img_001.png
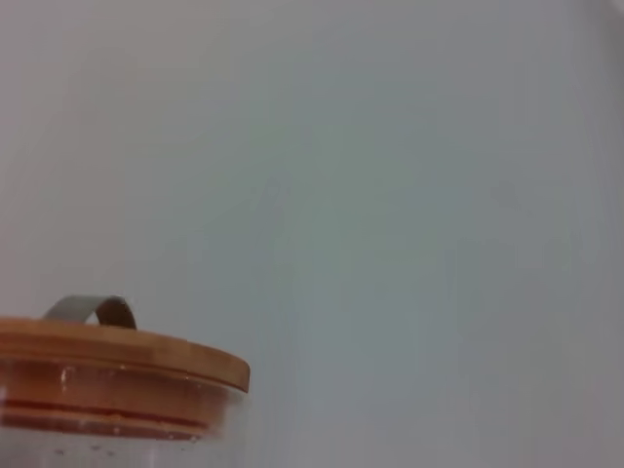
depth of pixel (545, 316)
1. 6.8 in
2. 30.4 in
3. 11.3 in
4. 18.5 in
4
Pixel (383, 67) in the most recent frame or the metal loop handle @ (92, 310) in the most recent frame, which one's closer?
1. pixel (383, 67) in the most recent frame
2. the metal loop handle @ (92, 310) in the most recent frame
2
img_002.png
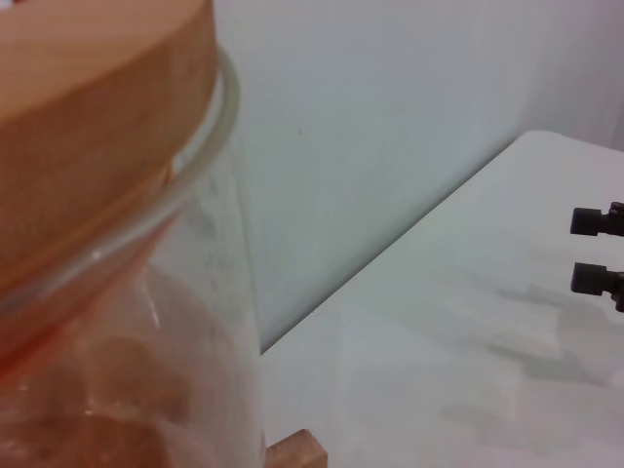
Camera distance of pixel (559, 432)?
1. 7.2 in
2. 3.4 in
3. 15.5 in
3
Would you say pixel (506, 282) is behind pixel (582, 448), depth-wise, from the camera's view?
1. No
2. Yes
2
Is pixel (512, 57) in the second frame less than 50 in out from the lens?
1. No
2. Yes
2
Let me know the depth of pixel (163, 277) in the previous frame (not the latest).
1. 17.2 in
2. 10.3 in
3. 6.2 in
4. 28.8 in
1
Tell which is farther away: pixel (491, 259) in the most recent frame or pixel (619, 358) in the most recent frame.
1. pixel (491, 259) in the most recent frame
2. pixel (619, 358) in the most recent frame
1
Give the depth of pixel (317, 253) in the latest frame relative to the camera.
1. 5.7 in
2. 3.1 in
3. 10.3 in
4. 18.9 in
4
